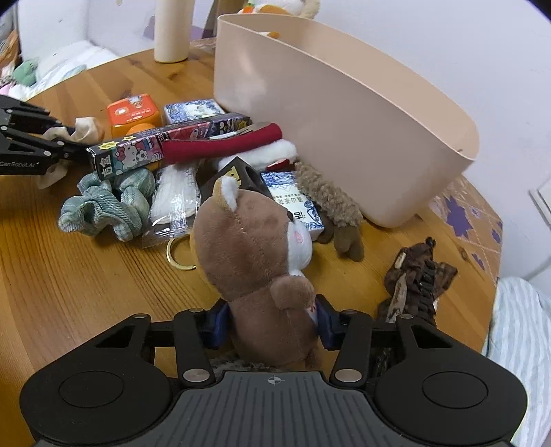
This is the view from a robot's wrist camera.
**Q: distance between the spot at pixel <99, 195> and the spot at pixel <274, 224>?
(A) 247 millimeters
(B) 127 millimeters**
(B)

**What's the z-distance of the spot at pixel <100, 148> from the camera?
(A) 332 millimeters
(B) 71 millimeters
(C) 153 millimeters
(D) 33 millimeters**
(C)

**Less than 330 millimeters between the lens and the spot at pixel <230, 169>?
(A) Yes
(B) No**
(A)

**Camera-to-spot at pixel <298, 306> range?
(A) 315 millimeters
(B) 184 millimeters
(C) 108 millimeters
(D) 537 millimeters**
(C)

**Report the depth value at the spot at pixel <440, 162>.
(A) 70 millimeters
(B) 152 millimeters**
(B)

**Is the spot at pixel <99, 195> in front of the spot at pixel <392, 241>, as seen from the camera?
(A) Yes
(B) No**
(A)

